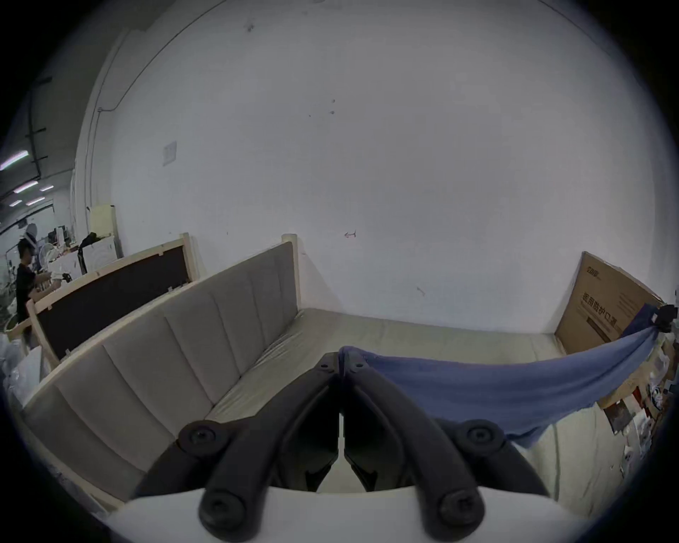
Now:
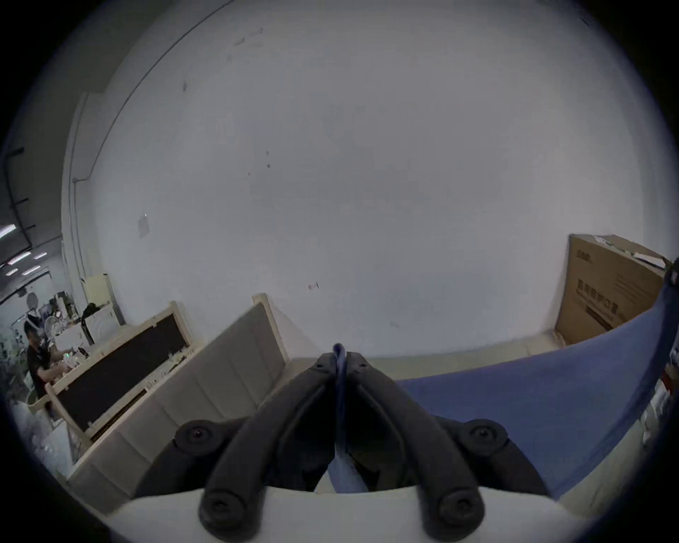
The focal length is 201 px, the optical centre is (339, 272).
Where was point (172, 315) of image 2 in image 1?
[181, 247]
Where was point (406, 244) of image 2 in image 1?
[451, 214]
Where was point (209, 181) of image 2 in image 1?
[264, 113]
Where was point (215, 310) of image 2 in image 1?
[231, 247]
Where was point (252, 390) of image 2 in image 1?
[264, 331]
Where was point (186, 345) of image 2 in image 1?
[188, 279]
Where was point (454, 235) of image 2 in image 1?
[493, 217]
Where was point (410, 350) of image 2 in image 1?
[427, 321]
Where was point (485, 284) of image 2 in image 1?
[508, 271]
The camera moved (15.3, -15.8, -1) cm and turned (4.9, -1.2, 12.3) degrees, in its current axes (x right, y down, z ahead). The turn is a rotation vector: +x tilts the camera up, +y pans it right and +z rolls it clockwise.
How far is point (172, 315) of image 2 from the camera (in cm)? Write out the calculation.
In image 1: (181, 247)
Lens distortion: too large to triangulate
Depth ≈ 111.8 cm
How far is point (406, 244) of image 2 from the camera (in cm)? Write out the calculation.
In image 1: (451, 214)
Lens distortion: too large to triangulate
Depth ≈ 72.3 cm
